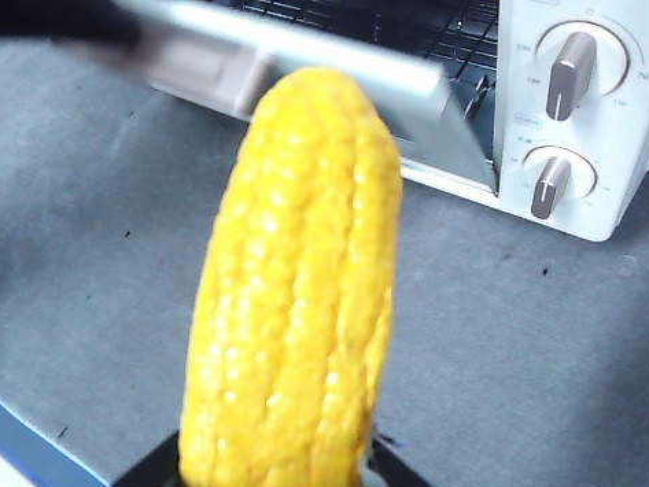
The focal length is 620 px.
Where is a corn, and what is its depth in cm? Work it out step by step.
Location: (295, 276)
Edge pixels: (186, 355), (379, 379)
Apparent size = √((379 − 186)² + (379 − 355)²) = 194 px
Physical size ≈ 3.3 cm
Depth = focal length × physical size / apparent size = 620 × 3.3 / 194 = 10.5 cm
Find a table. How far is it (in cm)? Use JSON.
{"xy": [26, 206], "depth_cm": 52.7}
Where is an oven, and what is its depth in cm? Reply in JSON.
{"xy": [604, 136], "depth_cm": 28.0}
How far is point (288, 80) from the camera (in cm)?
11.3
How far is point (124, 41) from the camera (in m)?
0.294
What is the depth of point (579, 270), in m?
0.377
